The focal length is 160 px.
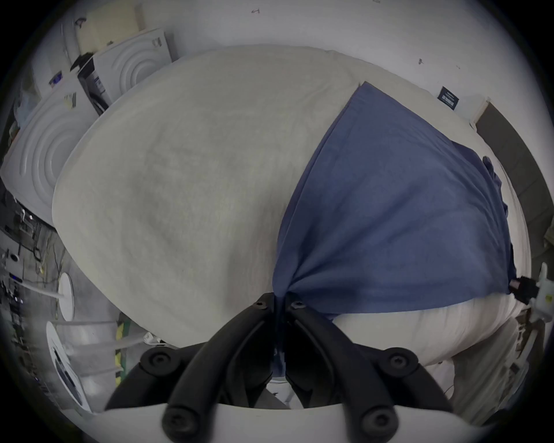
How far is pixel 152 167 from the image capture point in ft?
0.514

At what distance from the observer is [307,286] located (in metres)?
0.116

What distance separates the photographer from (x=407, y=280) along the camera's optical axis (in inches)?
4.65

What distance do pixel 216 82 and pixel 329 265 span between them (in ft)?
1.290

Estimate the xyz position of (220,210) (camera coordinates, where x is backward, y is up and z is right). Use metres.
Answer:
(-0.137, 0.010, -0.049)

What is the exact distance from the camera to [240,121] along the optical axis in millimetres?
186

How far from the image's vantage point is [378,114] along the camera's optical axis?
0.671 ft

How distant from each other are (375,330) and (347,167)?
0.526 feet

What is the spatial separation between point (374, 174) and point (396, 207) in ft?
0.139

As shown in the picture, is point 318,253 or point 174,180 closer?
point 318,253

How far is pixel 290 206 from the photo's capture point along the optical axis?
0.140 metres

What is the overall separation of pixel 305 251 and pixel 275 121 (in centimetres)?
16.5

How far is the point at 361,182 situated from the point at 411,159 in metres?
0.117

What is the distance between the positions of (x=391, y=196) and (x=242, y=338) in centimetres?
17.7

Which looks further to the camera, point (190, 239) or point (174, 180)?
point (174, 180)

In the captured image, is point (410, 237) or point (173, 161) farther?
point (173, 161)

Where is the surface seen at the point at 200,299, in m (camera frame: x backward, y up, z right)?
(-0.110, -0.060, -0.060)

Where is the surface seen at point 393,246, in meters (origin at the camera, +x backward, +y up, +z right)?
(-0.129, -0.023, 0.108)

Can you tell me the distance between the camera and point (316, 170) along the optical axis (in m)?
0.153

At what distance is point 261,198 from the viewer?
0.142m

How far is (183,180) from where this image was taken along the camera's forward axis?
0.488 ft
